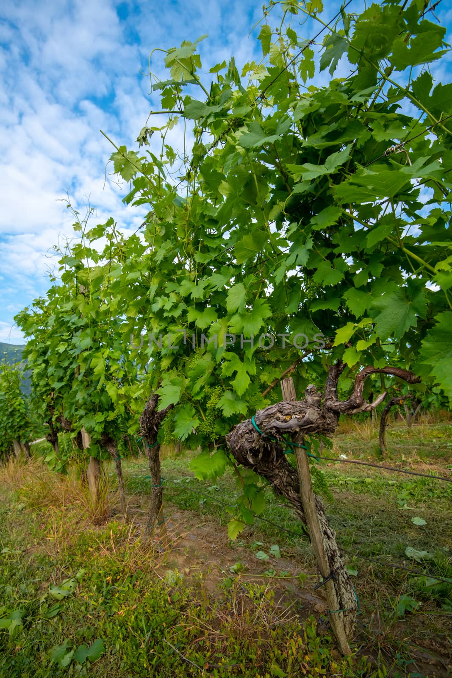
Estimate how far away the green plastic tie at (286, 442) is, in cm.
177.1
